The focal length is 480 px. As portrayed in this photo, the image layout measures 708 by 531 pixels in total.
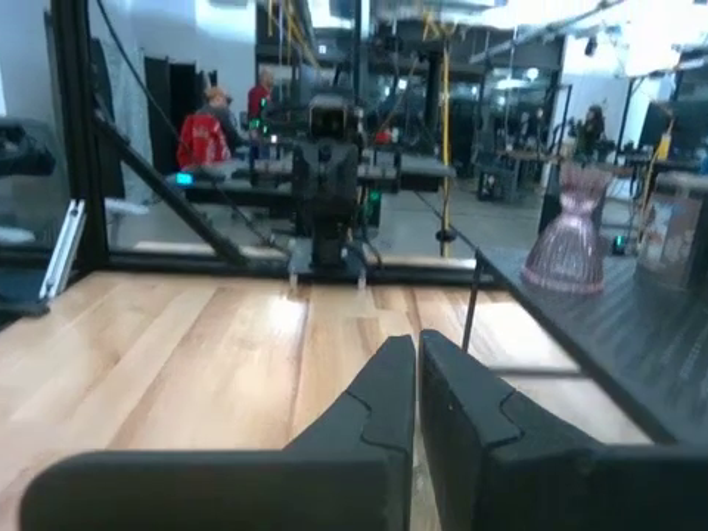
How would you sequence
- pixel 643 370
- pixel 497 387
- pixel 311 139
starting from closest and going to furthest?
pixel 497 387 → pixel 643 370 → pixel 311 139

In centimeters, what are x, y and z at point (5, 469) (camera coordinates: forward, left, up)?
(34.4, 24.6, -14.5)

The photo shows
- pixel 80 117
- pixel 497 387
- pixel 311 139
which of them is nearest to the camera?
pixel 497 387

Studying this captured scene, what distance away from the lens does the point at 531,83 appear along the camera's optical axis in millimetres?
4898

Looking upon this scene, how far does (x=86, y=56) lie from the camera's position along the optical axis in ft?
2.192

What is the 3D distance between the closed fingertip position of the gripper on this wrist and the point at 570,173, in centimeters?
33.7

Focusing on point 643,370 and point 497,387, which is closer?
point 497,387

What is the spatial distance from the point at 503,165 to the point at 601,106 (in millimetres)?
1103

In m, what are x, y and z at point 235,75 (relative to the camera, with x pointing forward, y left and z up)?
(5.103, 1.247, 1.999)

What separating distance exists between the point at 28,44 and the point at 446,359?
18.969ft

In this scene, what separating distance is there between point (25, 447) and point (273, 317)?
0.306m

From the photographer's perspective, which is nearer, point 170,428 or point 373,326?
point 170,428

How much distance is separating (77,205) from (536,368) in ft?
2.190

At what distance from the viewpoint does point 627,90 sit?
4.332 meters

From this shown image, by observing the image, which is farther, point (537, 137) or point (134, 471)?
point (537, 137)

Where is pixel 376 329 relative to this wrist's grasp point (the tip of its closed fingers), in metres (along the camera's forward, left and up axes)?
(0.503, -0.015, -0.063)

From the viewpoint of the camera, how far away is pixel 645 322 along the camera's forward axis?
0.321 m

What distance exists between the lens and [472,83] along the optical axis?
5.164 metres

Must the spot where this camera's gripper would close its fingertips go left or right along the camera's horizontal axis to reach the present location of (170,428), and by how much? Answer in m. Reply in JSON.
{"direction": "left", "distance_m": 0.166}

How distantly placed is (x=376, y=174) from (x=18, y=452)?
44.3 cm

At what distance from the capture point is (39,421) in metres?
0.399

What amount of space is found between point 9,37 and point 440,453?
5671 mm

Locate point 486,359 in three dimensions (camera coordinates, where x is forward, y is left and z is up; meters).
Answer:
(0.548, -0.153, -0.108)

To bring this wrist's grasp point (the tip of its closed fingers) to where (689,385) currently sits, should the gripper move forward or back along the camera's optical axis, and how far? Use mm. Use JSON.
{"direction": "forward", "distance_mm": 129}

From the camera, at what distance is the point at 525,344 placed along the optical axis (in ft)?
1.928

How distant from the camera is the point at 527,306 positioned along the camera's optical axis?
356 mm

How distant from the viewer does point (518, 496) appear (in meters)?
0.052
